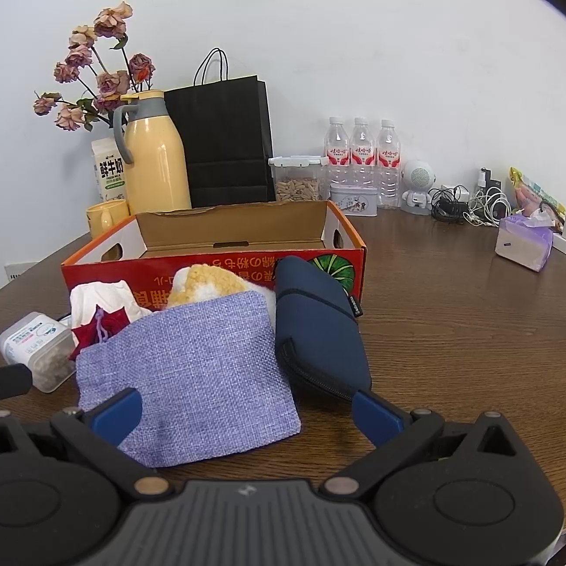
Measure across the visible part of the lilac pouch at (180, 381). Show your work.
True size ≈ 9.6 cm
Edge pixels: (160, 311), (203, 459)
Size in pixels = √((203 - 160)² + (459 - 311)²) = 154 px
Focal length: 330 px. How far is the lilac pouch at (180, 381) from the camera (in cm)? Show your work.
Distance = focal length · true size / size in pixels = 330 · 9.6 / 154 = 20.6 cm
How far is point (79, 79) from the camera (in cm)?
67.2
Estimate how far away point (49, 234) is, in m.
1.036
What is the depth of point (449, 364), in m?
0.243
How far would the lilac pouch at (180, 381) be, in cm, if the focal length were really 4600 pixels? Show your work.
Distance = focal length · true size / size in pixels = 4600 · 9.6 / 154 = 286.8 cm
